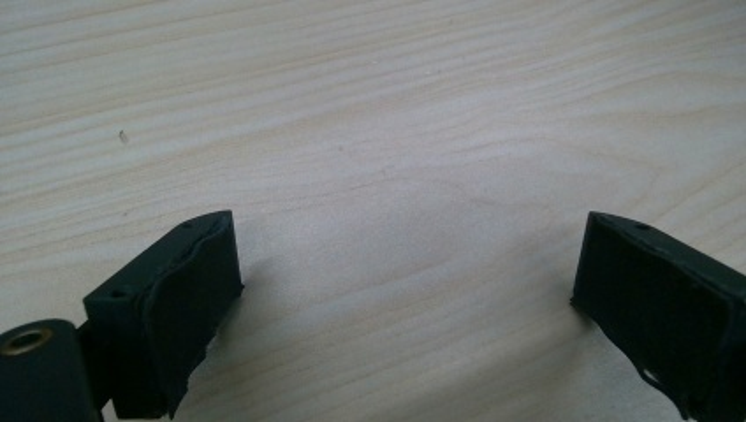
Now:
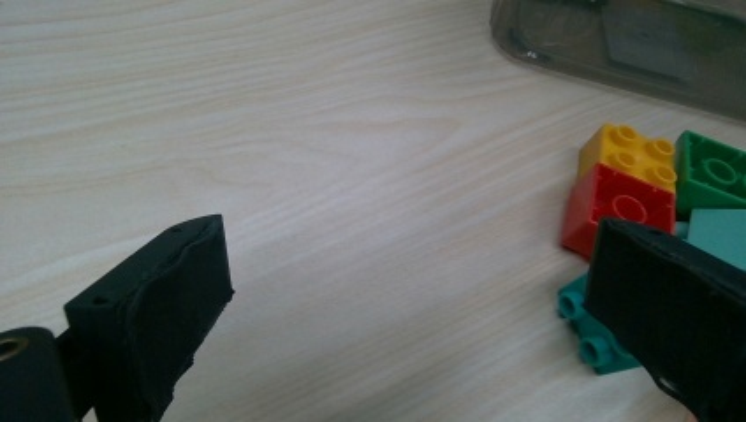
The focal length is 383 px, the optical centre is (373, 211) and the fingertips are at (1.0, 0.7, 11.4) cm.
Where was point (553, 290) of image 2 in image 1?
out of view
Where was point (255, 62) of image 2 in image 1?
[479, 31]
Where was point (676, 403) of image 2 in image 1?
out of view
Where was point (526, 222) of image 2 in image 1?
out of view
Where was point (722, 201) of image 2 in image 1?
out of view
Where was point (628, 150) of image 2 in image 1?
out of view
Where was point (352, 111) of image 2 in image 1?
[630, 97]
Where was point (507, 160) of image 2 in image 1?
out of view
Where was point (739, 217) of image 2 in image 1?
out of view
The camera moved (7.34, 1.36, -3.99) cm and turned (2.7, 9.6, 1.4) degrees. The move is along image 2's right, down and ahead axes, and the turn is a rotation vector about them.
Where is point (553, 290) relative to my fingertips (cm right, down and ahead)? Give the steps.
In image 1: out of view, so can't triangulate
Depth by eye ≈ 14.7 cm
Right of the camera = (x − centre x) × depth ÷ focal length = (553 − 373) × 14.7 ÷ 383 = 6.9 cm
Down from the camera = (y − centre y) × depth ÷ focal length = (290 − 211) × 14.7 ÷ 383 = 3.0 cm
From the fingertips = (right, down, depth) − fingertips = (6.9, 3.0, 14.7) − (1.0, 0.7, 11.4) = (5.9, 2.3, 3.3) cm
Between the fingers? no
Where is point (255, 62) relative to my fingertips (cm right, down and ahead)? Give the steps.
In image 1: (479, 31)
Lens distortion: small
With the camera's turn undone = (479, 31) rotated by (-2.7, -9.6, -1.4) degrees = (407, 56)
Shift in x = 407 − 255 = 152 px
Pixels from centre = 407 − 373 = 34 px
Depth = (focal length × move right − pixels from centre × move ahead) ÷ shift = (383 × 7.34 − 34 × (-3.99)) ÷ 152 = (2811.22 − (-135.66)) ÷ 152 = 2946.88 ÷ 152 = 19.4 cm
Right of the camera = (x − centre x) × depth ÷ focal length = (255 − 373) × 19.4 ÷ 383 = -6.0 cm
Down from the camera = (y − centre y) × depth ÷ focal length = (62 − 211) × 19.4 ÷ 383 = -7.5 cm
From the fingertips = (right, down, depth) − fingertips = (-6.0, -7.5, 19.4) − (1.0, 0.7, 11.4) = (-7.0, -8.2, 8.0) cm
Between the fingers? no
